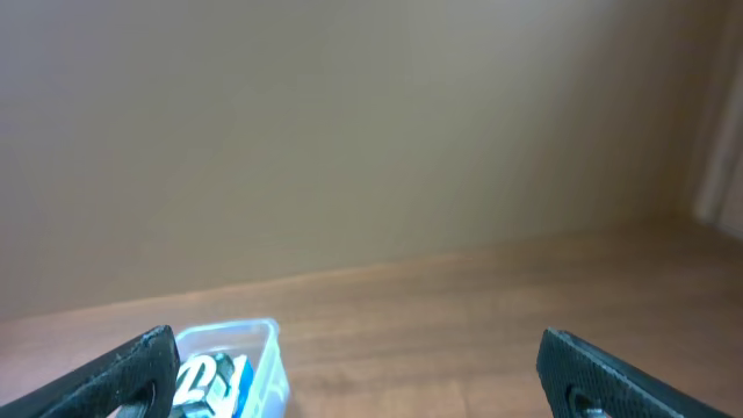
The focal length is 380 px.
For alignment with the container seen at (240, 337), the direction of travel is left.
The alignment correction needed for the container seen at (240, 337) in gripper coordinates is 6 inches to the left and 10 inches down.
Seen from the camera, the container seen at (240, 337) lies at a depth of 18 inches.
